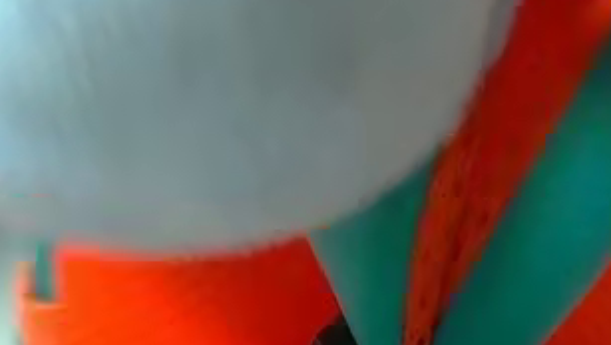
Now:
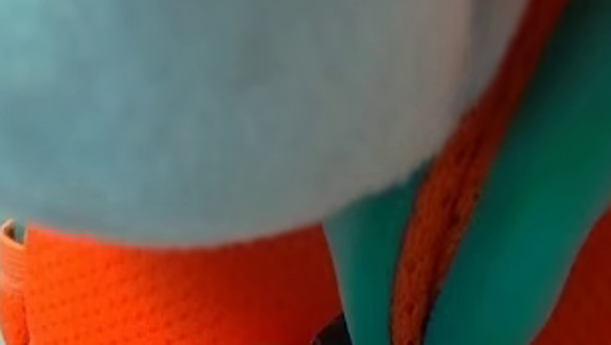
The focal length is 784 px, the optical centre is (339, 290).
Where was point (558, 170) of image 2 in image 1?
moved
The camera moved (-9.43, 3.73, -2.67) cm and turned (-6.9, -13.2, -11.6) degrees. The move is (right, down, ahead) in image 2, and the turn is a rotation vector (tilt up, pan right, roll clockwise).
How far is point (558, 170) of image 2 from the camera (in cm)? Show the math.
Same point in image 1: it moved, so can't triangulate
Estimated depth ≈ 6.7 cm
